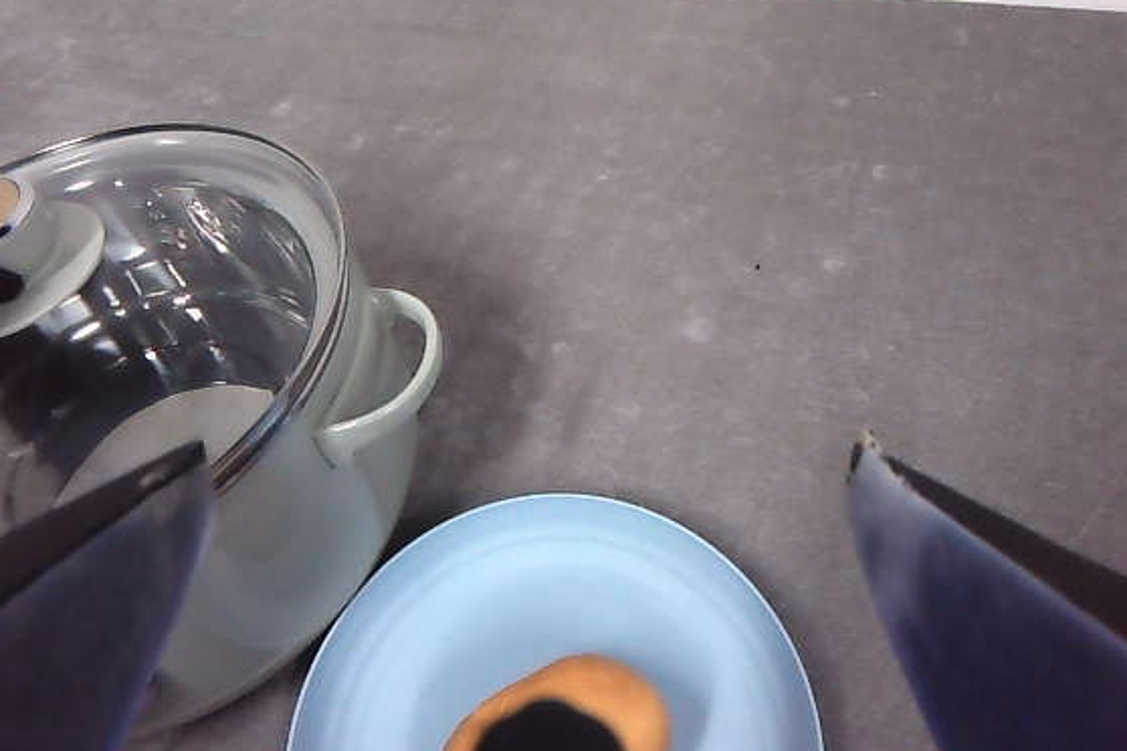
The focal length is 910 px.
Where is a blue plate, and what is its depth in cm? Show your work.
Position in the image: (528, 582)
Edge pixels: (330, 636), (786, 636)
Size in the image = 786 - 330 = 456 px
Actual size ≈ 18.4 cm
Depth = focal length * actual size / size in the image = 910 * 18.4 / 456 = 36.7 cm
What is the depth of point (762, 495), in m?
0.422
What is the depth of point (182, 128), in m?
0.414
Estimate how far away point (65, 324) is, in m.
0.438
